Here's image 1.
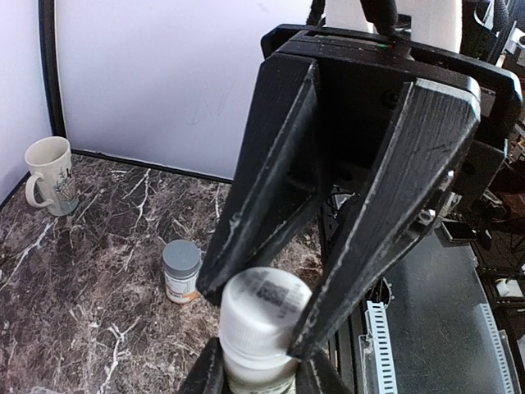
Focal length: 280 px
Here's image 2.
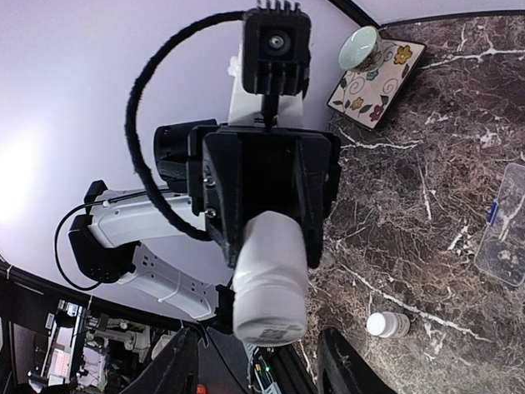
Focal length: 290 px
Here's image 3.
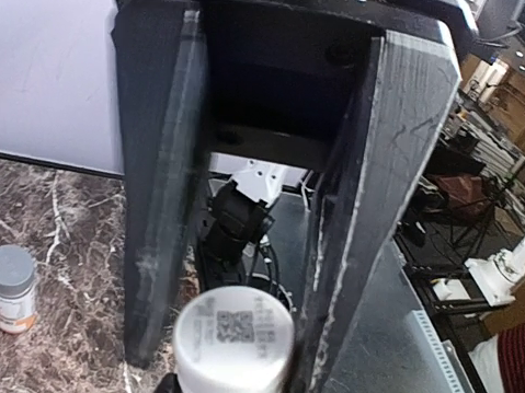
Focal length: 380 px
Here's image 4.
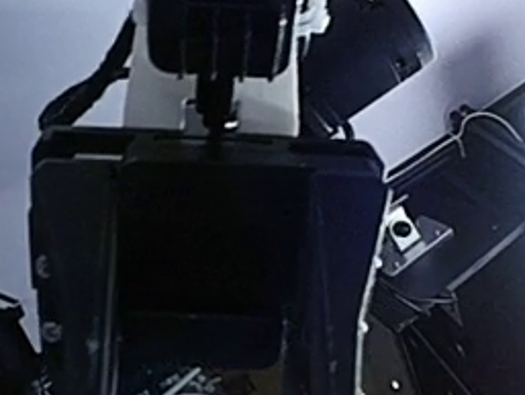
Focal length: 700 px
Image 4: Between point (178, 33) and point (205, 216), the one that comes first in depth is point (178, 33).
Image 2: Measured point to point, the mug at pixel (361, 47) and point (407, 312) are 0.519 meters apart.
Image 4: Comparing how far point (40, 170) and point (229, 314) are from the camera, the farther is point (229, 314).
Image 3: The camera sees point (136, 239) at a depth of 0.070 meters.
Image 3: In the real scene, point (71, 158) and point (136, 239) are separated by 0.687 meters, point to point.
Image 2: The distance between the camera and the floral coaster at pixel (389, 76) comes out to 0.505 meters.
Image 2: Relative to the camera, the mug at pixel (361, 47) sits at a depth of 0.534 meters.
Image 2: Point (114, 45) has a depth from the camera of 0.496 meters.
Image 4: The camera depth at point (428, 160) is 0.988 meters.
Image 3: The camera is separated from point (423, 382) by 0.588 meters.
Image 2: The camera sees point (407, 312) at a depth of 0.329 meters.
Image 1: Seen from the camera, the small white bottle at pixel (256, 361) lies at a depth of 0.068 meters.
